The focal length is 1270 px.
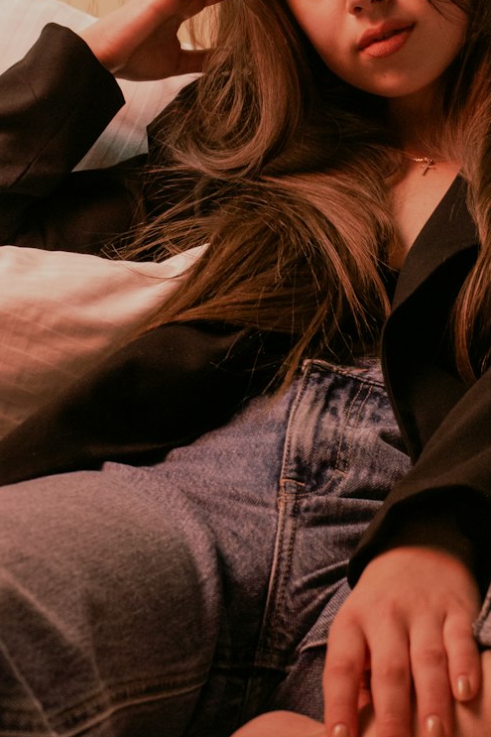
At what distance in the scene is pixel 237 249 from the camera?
3.67 feet

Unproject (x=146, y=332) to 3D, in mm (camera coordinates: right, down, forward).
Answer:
(-79, -29, 1032)

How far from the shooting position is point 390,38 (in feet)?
3.82

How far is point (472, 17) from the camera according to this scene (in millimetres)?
1205

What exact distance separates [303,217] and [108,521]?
457 mm

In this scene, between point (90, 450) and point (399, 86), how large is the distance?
18.9 inches

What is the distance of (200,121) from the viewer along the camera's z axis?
1.31 m

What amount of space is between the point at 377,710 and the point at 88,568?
0.56 feet

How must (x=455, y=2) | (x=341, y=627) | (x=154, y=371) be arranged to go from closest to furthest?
(x=341, y=627)
(x=154, y=371)
(x=455, y=2)

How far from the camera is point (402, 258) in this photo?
1143mm

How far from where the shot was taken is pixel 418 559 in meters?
0.76

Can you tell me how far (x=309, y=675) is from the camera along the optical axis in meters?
0.80

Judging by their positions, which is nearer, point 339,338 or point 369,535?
point 369,535

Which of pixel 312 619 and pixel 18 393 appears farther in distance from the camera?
pixel 18 393

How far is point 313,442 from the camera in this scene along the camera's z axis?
3.02 ft

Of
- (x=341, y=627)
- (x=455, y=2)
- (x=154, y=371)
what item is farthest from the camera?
(x=455, y=2)

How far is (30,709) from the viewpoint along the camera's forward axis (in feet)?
1.96

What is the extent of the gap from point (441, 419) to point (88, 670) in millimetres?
397

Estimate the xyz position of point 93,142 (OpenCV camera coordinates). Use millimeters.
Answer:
(-153, -229, 1286)

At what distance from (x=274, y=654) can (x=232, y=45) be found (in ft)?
2.44

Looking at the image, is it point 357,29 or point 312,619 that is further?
point 357,29

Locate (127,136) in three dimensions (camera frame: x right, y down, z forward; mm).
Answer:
(-129, -254, 1386)

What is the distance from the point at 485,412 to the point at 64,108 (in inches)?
23.2
